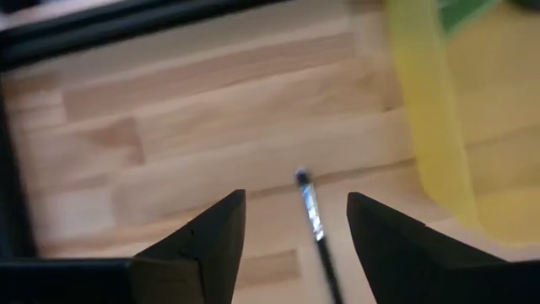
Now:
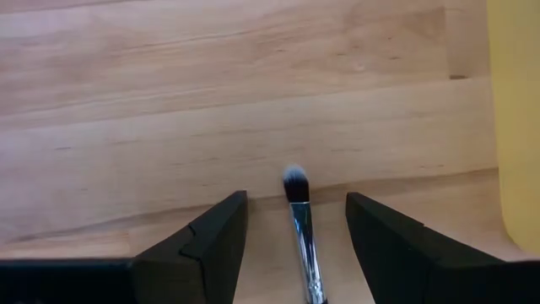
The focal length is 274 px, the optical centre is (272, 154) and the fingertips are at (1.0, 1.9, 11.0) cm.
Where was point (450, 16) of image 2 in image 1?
[378, 77]
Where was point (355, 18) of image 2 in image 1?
[325, 86]
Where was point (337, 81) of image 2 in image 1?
[319, 120]
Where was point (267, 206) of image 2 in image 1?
[289, 189]
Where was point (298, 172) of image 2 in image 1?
[302, 171]
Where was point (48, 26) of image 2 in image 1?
[175, 107]
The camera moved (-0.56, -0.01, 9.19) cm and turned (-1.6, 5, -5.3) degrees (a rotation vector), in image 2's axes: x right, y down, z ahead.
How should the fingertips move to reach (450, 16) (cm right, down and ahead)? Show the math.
Same point in image 1: (378, 77)
Lens distortion: small
With the camera's turn undone = (378, 77) rotated by (1.6, -5, 5.3) degrees = (359, 80)
Shift in x = 359 - 450 = -91 px
Pixels from centre = 359 - 272 = 87 px
Depth = (focal length * move right - pixels from centre * move ahead) / shift = (274 * (-0.56) - 87 * 9.19) / (-91) = (-153.44 - 799.53) / (-91) = -952.97 / (-91) = 10.5 cm
Right of the camera = (x - centre x) * depth / focal length = (450 - 272) * 10.5 / 274 = 6.8 cm
Down from the camera = (y - centre y) * depth / focal length = (16 - 154) * 10.5 / 274 = -5.3 cm
Offset = (right, down, depth) - fingertips = (6.8, -5.3, 10.5) - (1.0, 1.9, 11.0) = (5.8, -7.2, -0.5) cm
Is that point where the fingertips would close? no
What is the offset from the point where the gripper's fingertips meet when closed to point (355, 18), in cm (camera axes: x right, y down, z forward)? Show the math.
Same point in image 1: (325, 86)
Lens distortion: small
With the camera's turn undone = (325, 86) rotated by (1.6, -5, 5.3) degrees = (307, 83)
Shift in y = 83 - 18 = 65 px
Pixels from centre = 83 - 154 = -71 px
Depth = (focal length * move down - pixels from centre * move ahead) / shift = (274 * (-0.01) - (-71) * 9.19) / 65 = (-2.74 - (-652.49)) / 65 = 649.75 / 65 = 10.0 cm
Right of the camera = (x - centre x) * depth / focal length = (355 - 272) * 10.0 / 274 = 3.0 cm
Down from the camera = (y - centre y) * depth / focal length = (18 - 154) * 10.0 / 274 = -5.0 cm
Offset = (right, down, depth) - fingertips = (3.0, -5.0, 10.0) - (1.0, 1.9, 11.0) = (2.0, -6.9, -1.0) cm
Is that point where the fingertips would close? no
